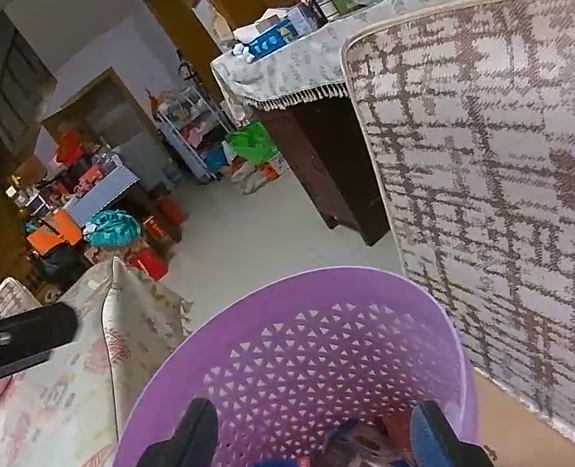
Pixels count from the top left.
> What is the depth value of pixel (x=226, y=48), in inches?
106.0
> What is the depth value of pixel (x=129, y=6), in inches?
164.6
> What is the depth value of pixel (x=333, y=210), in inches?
70.5
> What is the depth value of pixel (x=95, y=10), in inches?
153.8
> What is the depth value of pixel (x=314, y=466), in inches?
11.2
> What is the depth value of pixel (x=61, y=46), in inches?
154.6
